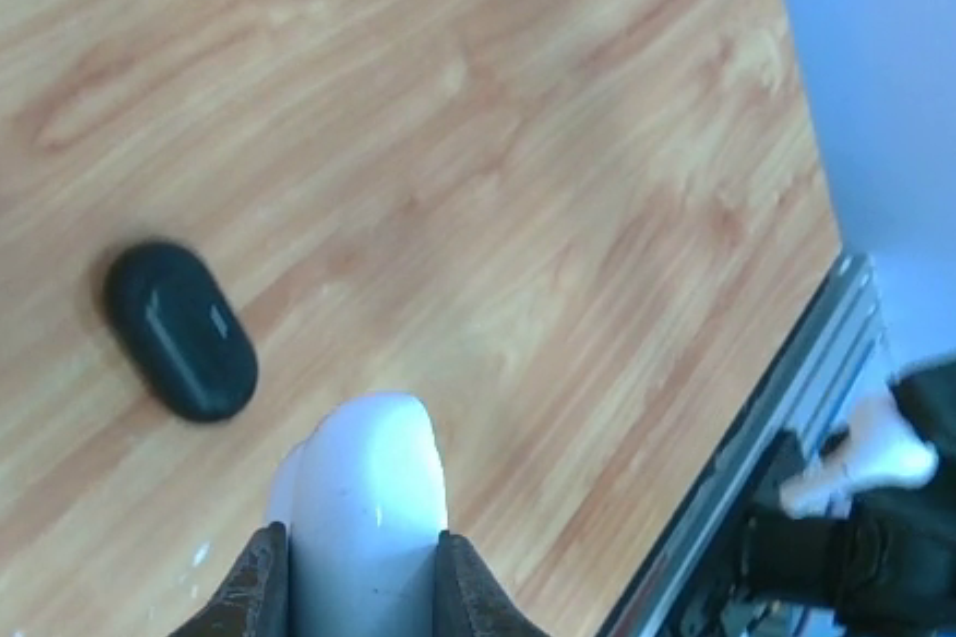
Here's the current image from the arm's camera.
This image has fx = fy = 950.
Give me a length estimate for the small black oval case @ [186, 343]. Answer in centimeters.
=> About 6.5 cm.
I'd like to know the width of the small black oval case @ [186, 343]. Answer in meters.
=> My estimate is 0.036 m.
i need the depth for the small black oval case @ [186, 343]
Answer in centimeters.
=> It's about 30.8 cm away.
